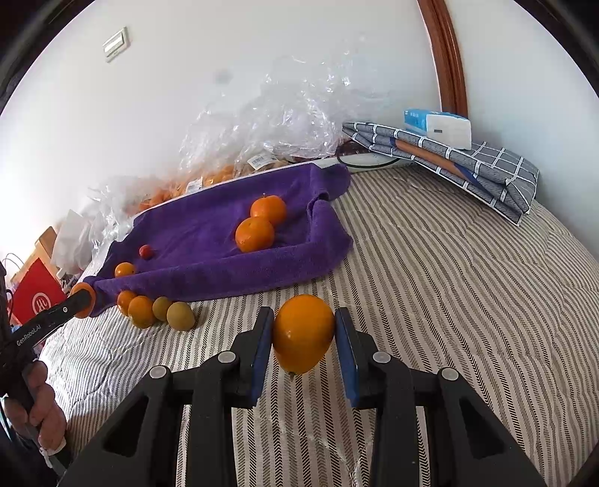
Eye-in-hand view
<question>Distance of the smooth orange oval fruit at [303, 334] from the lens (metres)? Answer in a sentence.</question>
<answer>From where the picture was taken, the smooth orange oval fruit at [303, 334] is about 0.100 metres away.</answer>
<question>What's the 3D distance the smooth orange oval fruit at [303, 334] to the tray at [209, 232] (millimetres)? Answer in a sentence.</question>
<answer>The distance separating the smooth orange oval fruit at [303, 334] and the tray at [209, 232] is roughly 245 millimetres.</answer>
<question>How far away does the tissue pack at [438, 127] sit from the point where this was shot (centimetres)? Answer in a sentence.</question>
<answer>The tissue pack at [438, 127] appears at a camera distance of 28.5 centimetres.</answer>
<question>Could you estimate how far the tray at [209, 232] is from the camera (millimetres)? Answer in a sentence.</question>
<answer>The estimated depth of the tray at [209, 232] from the camera is 298 millimetres.</answer>
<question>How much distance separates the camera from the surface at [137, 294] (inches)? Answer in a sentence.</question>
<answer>In camera coordinates, the surface at [137, 294] has a depth of 8.3 inches.</answer>
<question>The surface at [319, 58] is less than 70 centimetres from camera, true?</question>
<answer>Yep</answer>
